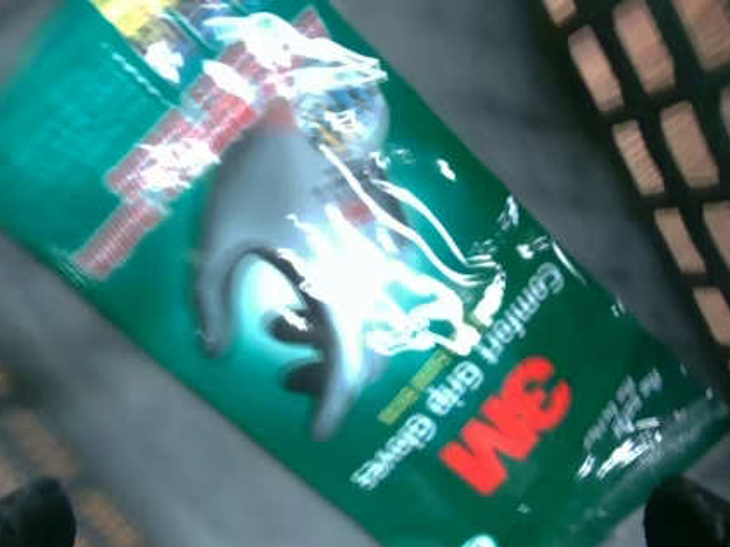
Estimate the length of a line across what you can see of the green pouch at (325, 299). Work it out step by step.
Real size ≈ 14.7 cm
Endpoints: (231, 418), (455, 137)
Size in pixels = √((455 − 231)² + (418 − 137)²) = 359 px
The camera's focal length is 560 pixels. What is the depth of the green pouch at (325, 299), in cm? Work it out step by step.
Depth = focal length × real size ÷ size in pixels = 560 × 14.7 ÷ 359 = 22.9 cm
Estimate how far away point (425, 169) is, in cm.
22.8
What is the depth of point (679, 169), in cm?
20.9
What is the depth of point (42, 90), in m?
0.205
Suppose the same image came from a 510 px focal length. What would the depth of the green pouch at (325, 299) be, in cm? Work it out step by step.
Depth = focal length × real size ÷ size in pixels = 510 × 14.7 ÷ 359 = 20.9 cm
